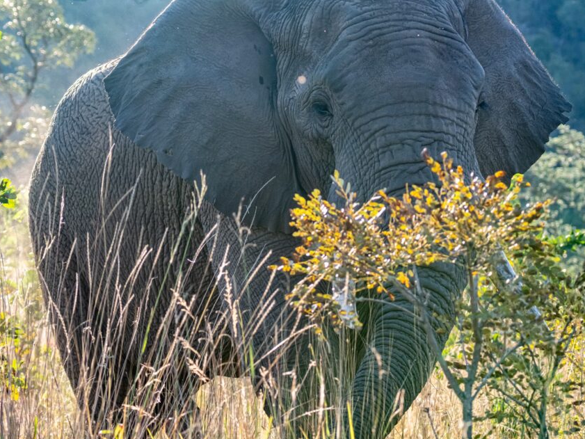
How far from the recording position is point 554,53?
2710 inches

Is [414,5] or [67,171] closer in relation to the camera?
[414,5]

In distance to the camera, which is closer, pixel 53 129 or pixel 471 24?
pixel 471 24

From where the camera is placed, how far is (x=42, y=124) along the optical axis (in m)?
48.1

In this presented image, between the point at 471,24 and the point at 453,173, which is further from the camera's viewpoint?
the point at 471,24

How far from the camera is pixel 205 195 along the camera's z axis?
352 inches

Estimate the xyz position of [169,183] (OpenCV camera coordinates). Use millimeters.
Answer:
(-616, -181, 10182)

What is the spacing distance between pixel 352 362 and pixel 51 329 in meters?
1.46

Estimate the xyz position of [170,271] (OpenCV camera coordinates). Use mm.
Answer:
(-628, 269, 10511)

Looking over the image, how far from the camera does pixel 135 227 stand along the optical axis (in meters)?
10.7

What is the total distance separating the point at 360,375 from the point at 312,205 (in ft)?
6.02

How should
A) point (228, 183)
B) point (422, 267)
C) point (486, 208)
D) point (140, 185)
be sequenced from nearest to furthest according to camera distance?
point (486, 208) < point (422, 267) < point (228, 183) < point (140, 185)

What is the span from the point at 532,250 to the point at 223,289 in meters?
3.55

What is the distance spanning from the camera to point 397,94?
292 inches

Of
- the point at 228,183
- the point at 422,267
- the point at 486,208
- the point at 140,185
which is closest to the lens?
the point at 486,208

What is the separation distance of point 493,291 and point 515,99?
4.02m

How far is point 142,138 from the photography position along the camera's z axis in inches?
361

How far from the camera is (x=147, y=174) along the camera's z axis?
10417 mm

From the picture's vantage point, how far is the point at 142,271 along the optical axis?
36.5 feet

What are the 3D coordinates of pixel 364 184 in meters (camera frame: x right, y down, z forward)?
(0.27, -0.13, 7.47)

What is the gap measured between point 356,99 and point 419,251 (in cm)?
256

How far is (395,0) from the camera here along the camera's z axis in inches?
319

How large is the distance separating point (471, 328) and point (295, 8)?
366 centimetres
